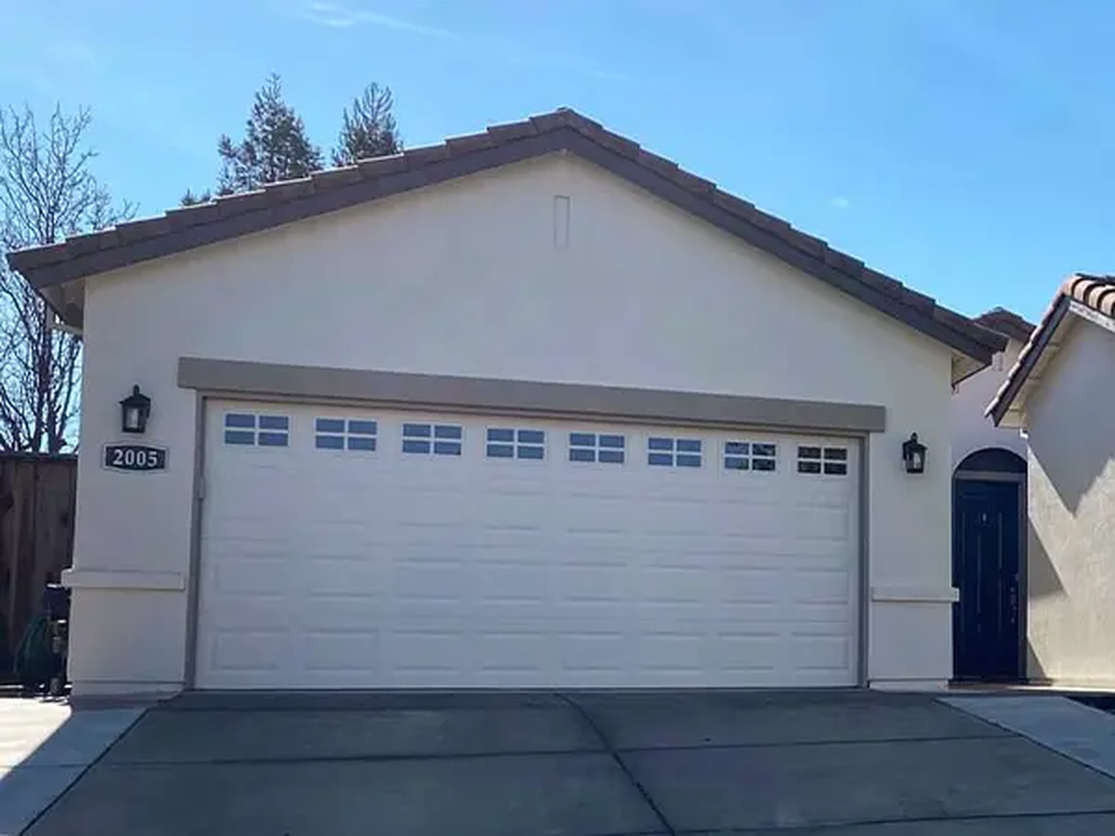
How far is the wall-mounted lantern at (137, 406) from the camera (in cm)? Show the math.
Edge pixels: (135, 385), (135, 433)
Physical span ~ 38.1 cm
Apparent span = 433 - 385 = 48 px
Focal length ~ 1190 px
Depth = focal length * physical span / apparent span = 1190 * 38.1 / 48 = 944.6 cm
